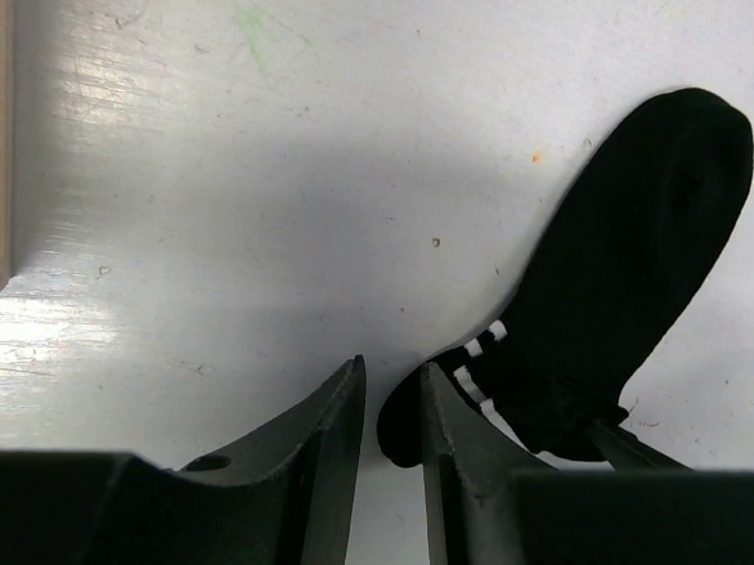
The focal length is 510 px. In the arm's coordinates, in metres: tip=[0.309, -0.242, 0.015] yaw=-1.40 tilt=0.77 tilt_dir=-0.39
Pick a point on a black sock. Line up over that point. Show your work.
Black sock: pixel (636, 237)
Going straight down, the gripper lands at: (380, 364)
Error right in the picture ≈ 0.096 m
Error up in the picture ≈ 0.036 m
Picture right, in the arm's axes = (cos(yaw), sin(yaw)) = (cos(-1.40), sin(-1.40)) = (0.170, -0.985)
Picture up, in the arm's axes = (-sin(yaw), cos(yaw)) = (0.985, 0.170)
Move = error right × picture right + error up × picture up = 0.096 × (0.170, -0.985) + 0.036 × (0.985, 0.170) = (0.052, -0.088) m
Goal = tip + move = (0.309, -0.242) + (0.052, -0.088) = (0.361, -0.330) m
Length of the move = √(0.052² + (-0.088)²) = 0.102 m
Lined up before moving (within 0.02 m)? 0.102 ≥ 0.02, so no
